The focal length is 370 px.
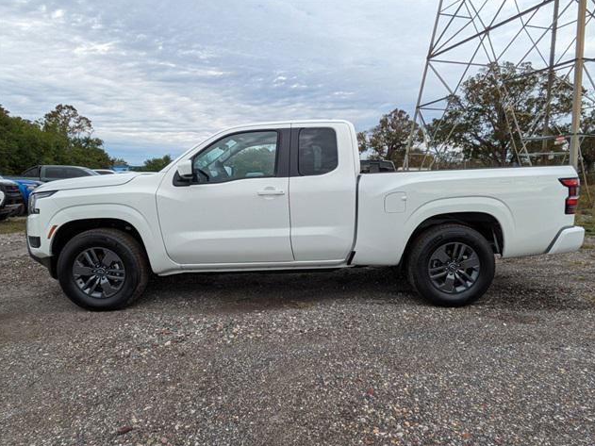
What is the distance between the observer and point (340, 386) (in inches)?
92.2

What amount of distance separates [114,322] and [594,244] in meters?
7.31

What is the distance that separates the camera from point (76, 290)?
11.9ft

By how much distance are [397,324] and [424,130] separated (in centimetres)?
1099

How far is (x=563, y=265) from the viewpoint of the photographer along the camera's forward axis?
201 inches

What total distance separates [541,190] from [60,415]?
419 centimetres

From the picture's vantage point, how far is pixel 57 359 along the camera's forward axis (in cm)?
276

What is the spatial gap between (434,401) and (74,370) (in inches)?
94.5

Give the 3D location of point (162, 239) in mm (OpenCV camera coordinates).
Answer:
(-1306, 155, 3609)

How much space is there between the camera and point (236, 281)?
4.68 metres

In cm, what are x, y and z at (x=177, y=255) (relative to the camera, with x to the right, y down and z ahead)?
(-117, 31, 364)

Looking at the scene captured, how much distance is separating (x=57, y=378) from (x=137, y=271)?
1.25 m

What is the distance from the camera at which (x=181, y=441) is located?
1.92 metres

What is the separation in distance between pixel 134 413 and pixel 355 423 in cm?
126

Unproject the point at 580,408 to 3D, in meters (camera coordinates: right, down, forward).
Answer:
(1.60, 1.05, 2.10)

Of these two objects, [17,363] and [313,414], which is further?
[17,363]

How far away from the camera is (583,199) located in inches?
439

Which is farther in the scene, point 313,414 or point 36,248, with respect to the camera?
point 36,248

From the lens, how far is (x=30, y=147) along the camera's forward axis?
88.8ft

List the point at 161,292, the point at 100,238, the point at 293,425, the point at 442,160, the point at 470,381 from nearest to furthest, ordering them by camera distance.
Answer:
the point at 293,425
the point at 470,381
the point at 100,238
the point at 161,292
the point at 442,160

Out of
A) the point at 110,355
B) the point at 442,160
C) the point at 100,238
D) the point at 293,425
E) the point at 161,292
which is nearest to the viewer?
the point at 293,425

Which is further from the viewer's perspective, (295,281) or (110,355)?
(295,281)

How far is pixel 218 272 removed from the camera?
3.84 metres
